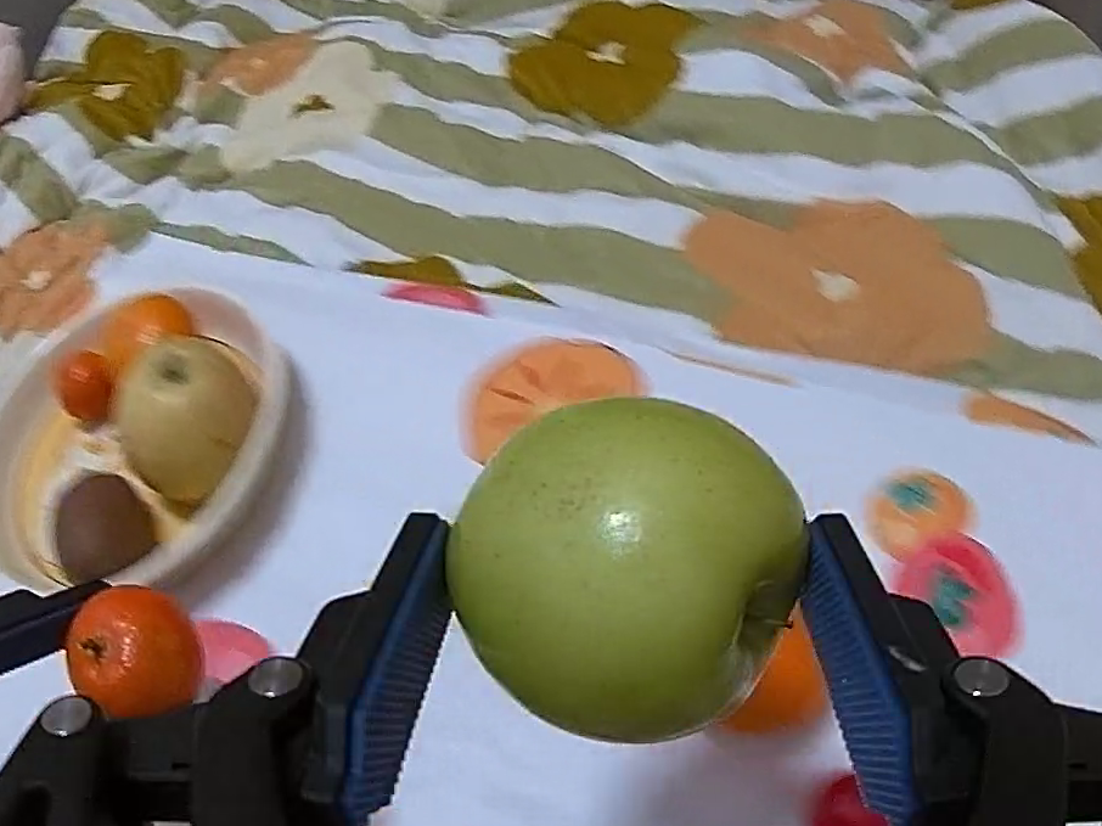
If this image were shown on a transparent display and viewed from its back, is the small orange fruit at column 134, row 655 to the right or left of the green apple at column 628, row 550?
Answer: right
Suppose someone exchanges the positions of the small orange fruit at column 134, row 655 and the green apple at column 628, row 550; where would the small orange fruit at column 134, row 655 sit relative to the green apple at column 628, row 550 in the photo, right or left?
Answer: right
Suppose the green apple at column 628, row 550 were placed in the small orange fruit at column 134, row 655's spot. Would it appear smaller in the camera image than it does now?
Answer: yes
